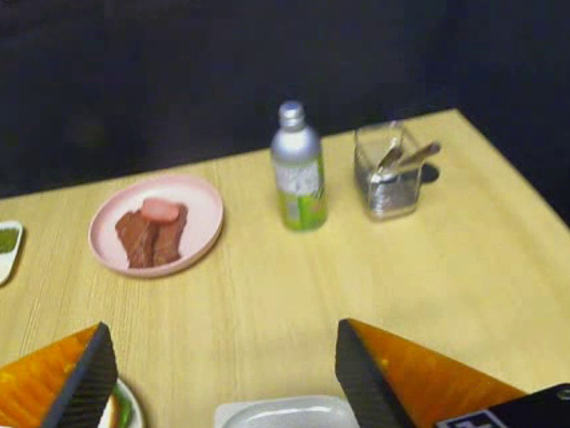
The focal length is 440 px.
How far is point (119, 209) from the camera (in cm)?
69.5
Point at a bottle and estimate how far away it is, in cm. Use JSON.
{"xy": [297, 154], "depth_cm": 49.5}
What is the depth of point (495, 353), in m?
0.342
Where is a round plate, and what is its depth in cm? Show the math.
Position in the image: (178, 187)
Endpoints: (92, 248), (222, 205)
Apparent span = √((222 - 92)² + (248 - 205)²) = 137 px
Actual span ≈ 21.0 cm
Distance = focal length × actual span / apparent span = 440 × 21.0 / 137 = 67.4 cm
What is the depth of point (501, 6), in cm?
62.4
